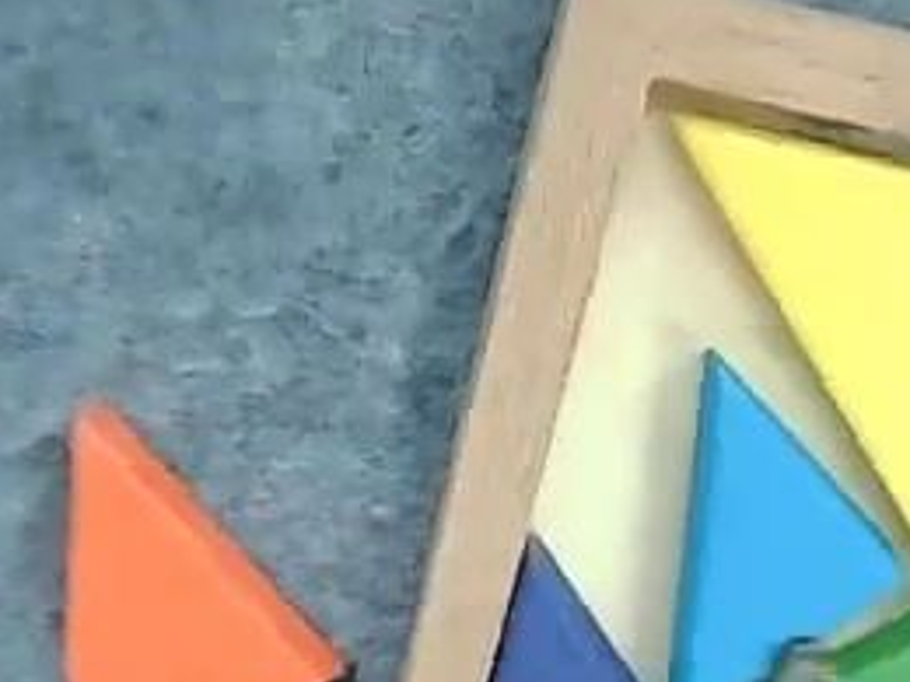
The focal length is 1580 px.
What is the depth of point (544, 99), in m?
0.16
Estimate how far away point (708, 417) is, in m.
0.18
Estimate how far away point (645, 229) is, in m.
0.17
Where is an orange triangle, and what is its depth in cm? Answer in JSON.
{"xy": [169, 613], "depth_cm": 18.6}
